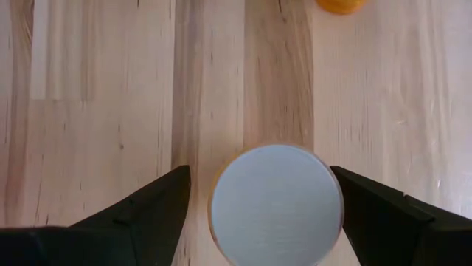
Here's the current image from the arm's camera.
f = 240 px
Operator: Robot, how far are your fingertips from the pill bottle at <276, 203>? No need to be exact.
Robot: 3 centimeters
